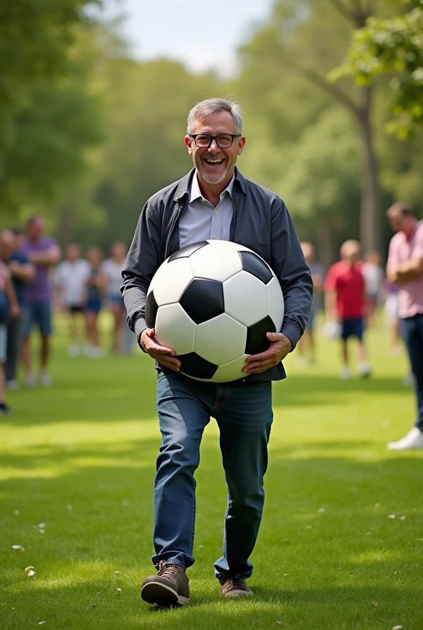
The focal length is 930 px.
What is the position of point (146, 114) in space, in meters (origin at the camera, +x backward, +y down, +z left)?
(-72.50, -15.55, 5.09)

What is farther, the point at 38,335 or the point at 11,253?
the point at 38,335

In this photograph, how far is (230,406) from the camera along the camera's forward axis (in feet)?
15.6

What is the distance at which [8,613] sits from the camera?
4.67 meters

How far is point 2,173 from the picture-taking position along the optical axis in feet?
108

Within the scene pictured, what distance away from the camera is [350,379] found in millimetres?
16703

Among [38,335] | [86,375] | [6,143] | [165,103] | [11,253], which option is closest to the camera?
[11,253]

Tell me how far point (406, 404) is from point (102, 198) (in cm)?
6076

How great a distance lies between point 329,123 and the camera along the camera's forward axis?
173 ft

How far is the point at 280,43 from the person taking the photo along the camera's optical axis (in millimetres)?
44344

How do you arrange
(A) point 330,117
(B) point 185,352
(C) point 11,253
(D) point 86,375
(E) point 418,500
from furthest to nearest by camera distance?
1. (A) point 330,117
2. (D) point 86,375
3. (C) point 11,253
4. (E) point 418,500
5. (B) point 185,352

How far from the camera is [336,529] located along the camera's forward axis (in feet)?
20.9

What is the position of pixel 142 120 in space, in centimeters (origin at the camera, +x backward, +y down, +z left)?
(-7244, -1506, 532)

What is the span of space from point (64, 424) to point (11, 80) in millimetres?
9286

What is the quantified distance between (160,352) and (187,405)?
11.8 inches

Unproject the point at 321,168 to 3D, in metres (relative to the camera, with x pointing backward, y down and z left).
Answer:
(-52.81, -8.26, -6.21)

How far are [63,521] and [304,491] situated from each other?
2.01 m

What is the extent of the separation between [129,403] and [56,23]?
7628 mm

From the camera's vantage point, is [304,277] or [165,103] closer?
[304,277]

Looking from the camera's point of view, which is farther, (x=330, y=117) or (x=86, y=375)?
(x=330, y=117)

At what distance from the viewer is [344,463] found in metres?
8.82

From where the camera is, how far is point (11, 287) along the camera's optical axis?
13047 millimetres

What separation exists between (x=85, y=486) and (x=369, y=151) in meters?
33.2
